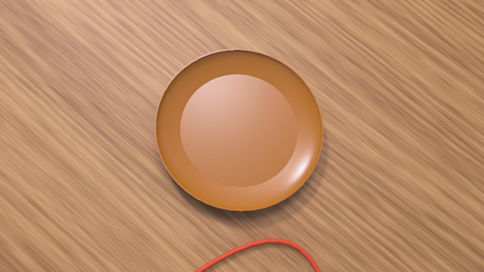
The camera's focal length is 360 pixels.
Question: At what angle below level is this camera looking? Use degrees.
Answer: 73°.

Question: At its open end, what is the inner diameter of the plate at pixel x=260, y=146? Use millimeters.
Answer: 140 mm.

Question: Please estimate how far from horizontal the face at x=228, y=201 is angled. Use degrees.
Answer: 28°.

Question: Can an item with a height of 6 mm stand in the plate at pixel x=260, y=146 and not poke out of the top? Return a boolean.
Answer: True

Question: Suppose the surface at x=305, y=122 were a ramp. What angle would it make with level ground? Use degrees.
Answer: 22°.

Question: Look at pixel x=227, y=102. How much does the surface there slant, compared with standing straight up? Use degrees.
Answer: 90°.

